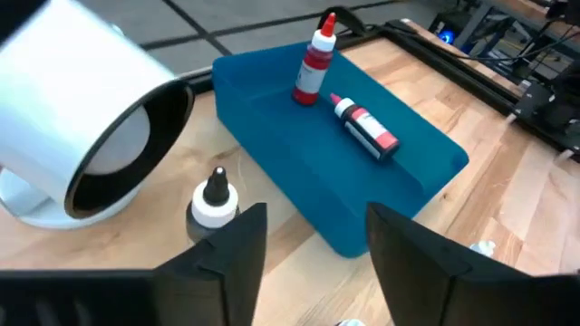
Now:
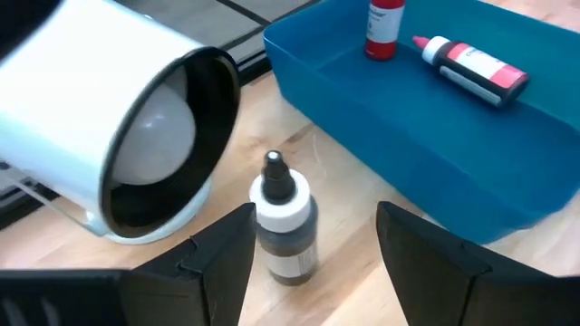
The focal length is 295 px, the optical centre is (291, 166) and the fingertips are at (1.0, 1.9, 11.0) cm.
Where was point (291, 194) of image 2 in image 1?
[225, 200]
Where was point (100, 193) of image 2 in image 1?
[73, 179]
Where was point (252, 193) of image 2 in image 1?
[195, 195]
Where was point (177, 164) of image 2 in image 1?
[126, 163]
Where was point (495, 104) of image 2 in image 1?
[377, 158]
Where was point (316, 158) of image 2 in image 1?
[239, 174]
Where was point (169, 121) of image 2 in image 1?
[133, 130]
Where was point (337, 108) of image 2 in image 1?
[264, 140]
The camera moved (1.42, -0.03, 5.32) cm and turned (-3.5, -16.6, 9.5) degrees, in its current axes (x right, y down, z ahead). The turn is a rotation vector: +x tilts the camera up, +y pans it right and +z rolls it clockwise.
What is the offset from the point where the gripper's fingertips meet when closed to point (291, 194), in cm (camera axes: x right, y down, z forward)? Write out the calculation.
Match in image 1: (225, 200)
Lens distortion: small
Without the rotation = (225, 200) rotated by (3.5, 16.6, -9.5) degrees = (316, 184)
Shift in x = 316 - 291 = 25 px
Pixels from centre = 316 - 291 = 25 px
Depth = (focal length * move right - pixels from centre * move ahead) / shift = (295 * 1.42 - 25 * 5.32) / 25 = (418.9 - 133) / 25 = 285.9 / 25 = 11.4 cm
Right of the camera = (x - centre x) * depth / focal length = (291 - 291) * 11.4 / 295 = 0.0 cm
Down from the camera = (y - centre y) * depth / focal length = (194 - 166) * 11.4 / 295 = 1.1 cm
From the fingertips = (right, down, depth) - fingertips = (0.0, 1.1, 11.4) - (1.0, 1.9, 11.0) = (-1.0, -0.8, 0.4) cm
Between the fingers? maybe
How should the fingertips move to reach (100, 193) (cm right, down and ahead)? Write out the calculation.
Match in image 1: (73, 179)
Lens distortion: small
Without the rotation = (73, 179) rotated by (3.5, 16.6, -9.5) degrees = (187, 184)
Shift in x = 187 - 100 = 87 px
Pixels from centre = 187 - 291 = -104 px
Depth = (focal length * move right - pixels from centre * move ahead) / shift = (295 * 1.42 - (-104) * 5.32) / 87 = (418.9 - (-553.28)) / 87 = 972.18 / 87 = 11.2 cm
Right of the camera ≈ -7.4 cm
Down from the camera ≈ 1.0 cm
From the fingertips = (right, down, depth) - fingertips = (-7.4, 1.0, 11.2) - (1.0, 1.9, 11.0) = (-8.4, -0.9, 0.2) cm
Between the fingers? no
